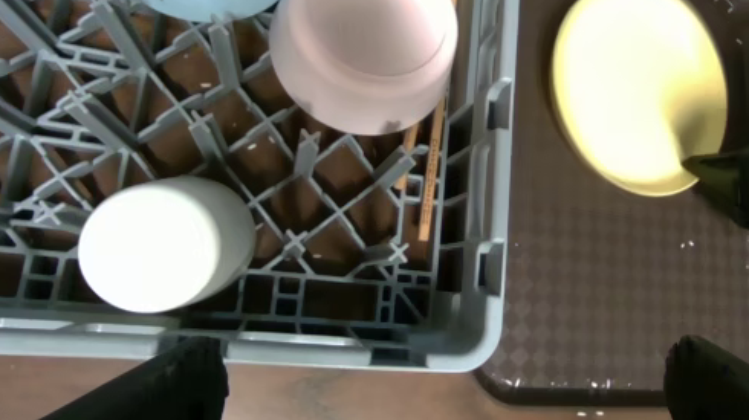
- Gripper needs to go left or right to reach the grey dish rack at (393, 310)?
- Compared with the jaws, the grey dish rack at (393, 310) is off to the left.
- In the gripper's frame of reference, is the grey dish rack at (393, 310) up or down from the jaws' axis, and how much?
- The up/down move of the end effector in its own frame that lines it up with the grey dish rack at (393, 310) is 147 mm down.
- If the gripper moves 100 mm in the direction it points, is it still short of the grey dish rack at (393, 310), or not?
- Yes
